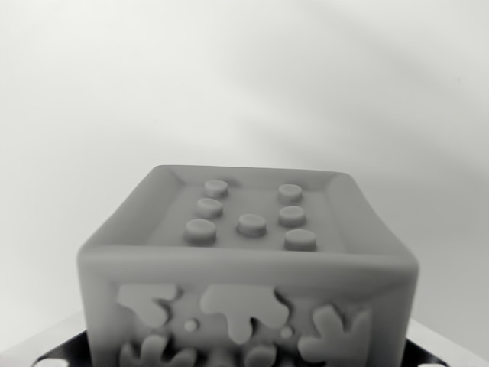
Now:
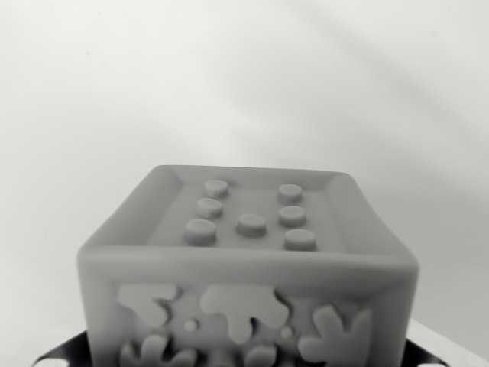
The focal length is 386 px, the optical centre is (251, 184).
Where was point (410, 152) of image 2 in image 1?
[439, 183]
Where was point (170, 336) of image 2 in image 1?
moved
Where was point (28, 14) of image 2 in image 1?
[102, 92]
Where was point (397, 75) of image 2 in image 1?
[424, 118]
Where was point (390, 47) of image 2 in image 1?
[416, 95]
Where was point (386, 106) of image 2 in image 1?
[415, 145]
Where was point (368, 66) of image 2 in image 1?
[398, 113]
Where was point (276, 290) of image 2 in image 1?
moved
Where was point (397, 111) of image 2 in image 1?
[426, 148]
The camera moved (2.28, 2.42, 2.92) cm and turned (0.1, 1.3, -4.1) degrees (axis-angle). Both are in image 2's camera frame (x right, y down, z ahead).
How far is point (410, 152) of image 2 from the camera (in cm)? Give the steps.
Match in image 1: (439, 183)
Lens distortion: small
With the camera's turn undone = (439, 183) rotated by (-0.1, -1.3, 4.1) degrees = (428, 197)
Disparity in y = 197 - 152 = 45 px
Pixels from centre = 197 - 184 = 13 px
Depth = (focal length × move down - pixels from centre × move ahead) / disparity = (386 × 2.42 - 13 × 2.92) / 45 = (934.12 - 37.96) / 45 = 896.16 / 45 = 19.9 cm
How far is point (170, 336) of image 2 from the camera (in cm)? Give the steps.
Match in image 1: it moved, so can't triangulate
Depth ≈ 7.9 cm
